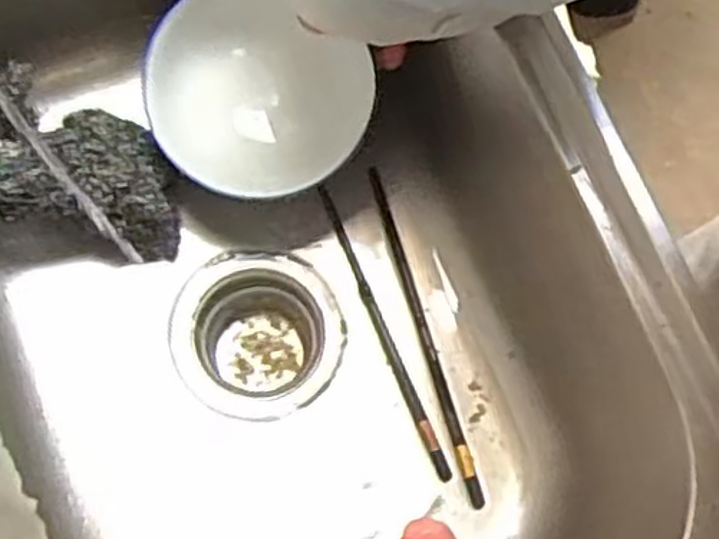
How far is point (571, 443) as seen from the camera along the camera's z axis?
1.887ft

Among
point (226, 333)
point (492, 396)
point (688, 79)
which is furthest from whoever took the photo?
point (688, 79)

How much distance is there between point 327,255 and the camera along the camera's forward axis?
62.2 centimetres

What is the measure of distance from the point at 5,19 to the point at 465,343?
0.348m

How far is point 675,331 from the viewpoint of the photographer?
0.452m

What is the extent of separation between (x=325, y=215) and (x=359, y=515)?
20.0 centimetres

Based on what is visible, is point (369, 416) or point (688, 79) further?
point (688, 79)

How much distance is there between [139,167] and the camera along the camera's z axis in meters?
0.572

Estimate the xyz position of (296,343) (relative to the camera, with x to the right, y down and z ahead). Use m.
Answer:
(-0.045, 0.053, 0.654)

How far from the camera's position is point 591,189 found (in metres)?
0.472

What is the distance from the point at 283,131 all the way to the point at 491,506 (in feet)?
0.901

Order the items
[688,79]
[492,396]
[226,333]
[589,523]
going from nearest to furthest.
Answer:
[589,523]
[492,396]
[226,333]
[688,79]

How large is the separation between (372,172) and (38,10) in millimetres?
234

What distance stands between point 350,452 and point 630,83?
919 mm

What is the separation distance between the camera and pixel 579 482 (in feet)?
1.835

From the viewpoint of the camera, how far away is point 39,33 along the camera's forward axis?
1.856ft

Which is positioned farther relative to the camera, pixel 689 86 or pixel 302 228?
pixel 689 86

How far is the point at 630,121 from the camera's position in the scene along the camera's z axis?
1332mm

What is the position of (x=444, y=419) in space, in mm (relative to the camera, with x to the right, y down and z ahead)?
(55, 98, 593)

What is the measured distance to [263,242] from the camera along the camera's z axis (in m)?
0.619

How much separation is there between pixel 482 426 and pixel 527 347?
62 millimetres

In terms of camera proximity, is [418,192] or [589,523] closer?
[589,523]

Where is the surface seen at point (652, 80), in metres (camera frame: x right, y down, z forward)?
(0.430, -0.277, 1.321)
